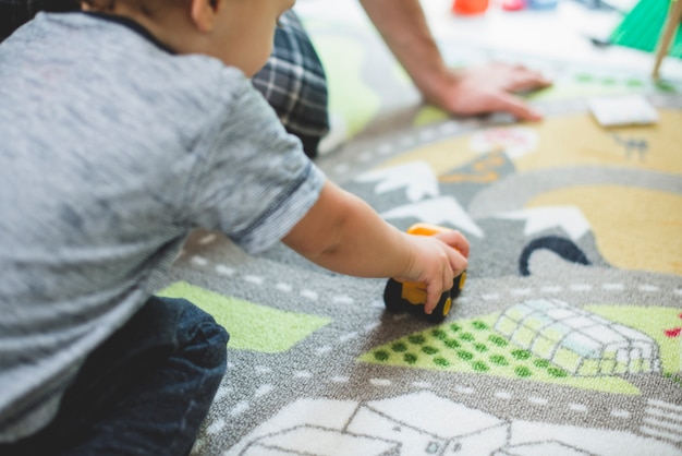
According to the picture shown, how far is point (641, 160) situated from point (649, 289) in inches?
13.2

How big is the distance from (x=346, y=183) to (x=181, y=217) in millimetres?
581

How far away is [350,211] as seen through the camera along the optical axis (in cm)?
64

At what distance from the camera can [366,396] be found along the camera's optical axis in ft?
2.46

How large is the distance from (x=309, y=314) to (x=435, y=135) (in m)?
0.52

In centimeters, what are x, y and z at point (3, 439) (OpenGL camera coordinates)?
(-29, -18, -53)

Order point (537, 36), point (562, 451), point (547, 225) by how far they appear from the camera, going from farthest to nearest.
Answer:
point (537, 36) > point (547, 225) > point (562, 451)

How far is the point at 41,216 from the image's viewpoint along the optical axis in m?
0.51

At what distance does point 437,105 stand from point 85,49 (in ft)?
2.87

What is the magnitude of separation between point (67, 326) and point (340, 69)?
1042 millimetres

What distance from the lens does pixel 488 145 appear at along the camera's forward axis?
46.8 inches

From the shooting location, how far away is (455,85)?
1280mm

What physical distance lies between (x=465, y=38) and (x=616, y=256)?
0.81m

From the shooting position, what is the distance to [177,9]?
566mm

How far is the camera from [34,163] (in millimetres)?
517

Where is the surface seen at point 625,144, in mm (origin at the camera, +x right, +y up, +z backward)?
(530, 155, -1165)

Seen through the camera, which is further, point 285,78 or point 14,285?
point 285,78

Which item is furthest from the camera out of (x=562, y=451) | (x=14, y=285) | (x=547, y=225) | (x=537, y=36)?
(x=537, y=36)

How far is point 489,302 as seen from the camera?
34.3 inches

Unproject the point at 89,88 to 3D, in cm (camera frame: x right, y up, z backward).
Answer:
(-21, 12, -53)

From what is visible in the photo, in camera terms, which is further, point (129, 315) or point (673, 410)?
point (673, 410)

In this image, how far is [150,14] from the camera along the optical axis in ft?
1.85

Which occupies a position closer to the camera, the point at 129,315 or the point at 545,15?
the point at 129,315
